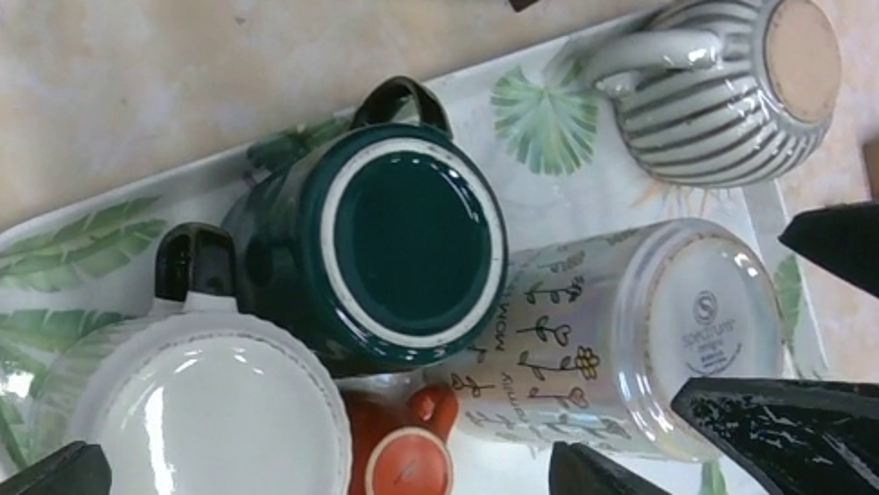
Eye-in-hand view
If the white mug at (186, 389) were shoved to the left across the picture, would it head toward the middle or the edge?
[1] the middle [2] the edge

[2]

If the arm must approach the small orange mug at (399, 481) from the side without crossing over the white mug at (186, 389) in the image, should it come from the left or right?
[1] right [2] left

[1]

Suppose the striped mug at (719, 82) were placed in the white mug at (186, 389)'s spot. Would it appear smaller in the camera image than it does now?
[1] no [2] yes

[1]

If the arm picks up objects in order from the right of the image to the left, which does it grab first, the teal mug at (367, 228) or the striped mug at (719, 82)?
[1] the striped mug [2] the teal mug

[1]

In this photo, which way should my eyes move to go from the striped mug at (719, 82) to the teal mug at (367, 228), right or left?
[1] left [2] right

[1]

Scanning this photo from top to bottom, which of the teal mug at (367, 228) or the striped mug at (719, 82) do you reach last?
[1] the teal mug [2] the striped mug

[1]

